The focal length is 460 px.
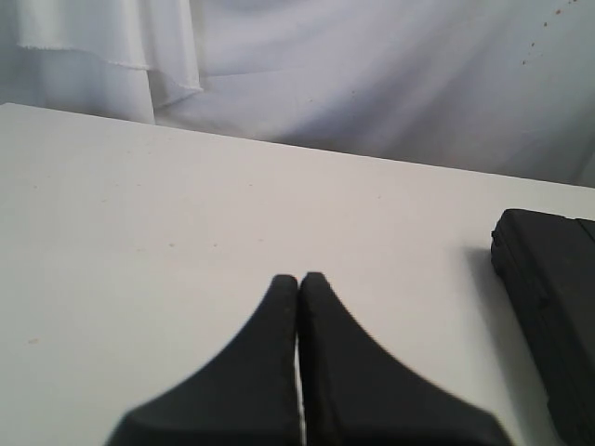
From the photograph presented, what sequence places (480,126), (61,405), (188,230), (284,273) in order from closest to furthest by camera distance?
(61,405)
(284,273)
(188,230)
(480,126)

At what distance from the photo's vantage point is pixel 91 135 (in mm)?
661

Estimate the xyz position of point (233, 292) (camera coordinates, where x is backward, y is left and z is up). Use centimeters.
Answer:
(-40.3, 5.5, -7.9)

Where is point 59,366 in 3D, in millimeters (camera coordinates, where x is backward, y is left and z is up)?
(-322, 165, -114)

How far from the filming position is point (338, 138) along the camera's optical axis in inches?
33.79

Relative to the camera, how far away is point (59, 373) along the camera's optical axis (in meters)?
0.32

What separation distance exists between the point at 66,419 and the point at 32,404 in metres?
0.03

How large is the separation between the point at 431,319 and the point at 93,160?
45.3 cm

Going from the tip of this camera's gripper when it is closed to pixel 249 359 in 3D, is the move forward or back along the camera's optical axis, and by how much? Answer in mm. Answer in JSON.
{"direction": "back", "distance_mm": 44}

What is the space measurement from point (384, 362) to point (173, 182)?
517mm

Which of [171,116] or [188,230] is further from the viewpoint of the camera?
[171,116]

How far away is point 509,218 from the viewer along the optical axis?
0.46 meters

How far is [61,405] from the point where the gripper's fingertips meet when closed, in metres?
0.25

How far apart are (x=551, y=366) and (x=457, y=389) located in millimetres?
69

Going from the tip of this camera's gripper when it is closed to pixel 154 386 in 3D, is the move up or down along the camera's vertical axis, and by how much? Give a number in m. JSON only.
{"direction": "down", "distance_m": 0.094}

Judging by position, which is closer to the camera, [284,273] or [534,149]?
[284,273]

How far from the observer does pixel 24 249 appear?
0.43 m

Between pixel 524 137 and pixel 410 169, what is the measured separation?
0.32 m

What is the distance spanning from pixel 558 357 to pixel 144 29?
740 mm

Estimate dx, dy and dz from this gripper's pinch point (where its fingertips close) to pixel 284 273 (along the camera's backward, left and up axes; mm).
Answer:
(-313, 12, -36)

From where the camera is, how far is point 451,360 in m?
0.36

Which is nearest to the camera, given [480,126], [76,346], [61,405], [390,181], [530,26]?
[61,405]

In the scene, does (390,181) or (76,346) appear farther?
(390,181)

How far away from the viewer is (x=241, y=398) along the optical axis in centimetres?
6.1

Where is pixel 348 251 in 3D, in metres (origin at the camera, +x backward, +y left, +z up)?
(-0.474, -0.054, -0.051)

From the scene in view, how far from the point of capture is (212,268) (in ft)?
1.41

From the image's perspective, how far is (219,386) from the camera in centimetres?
6.5
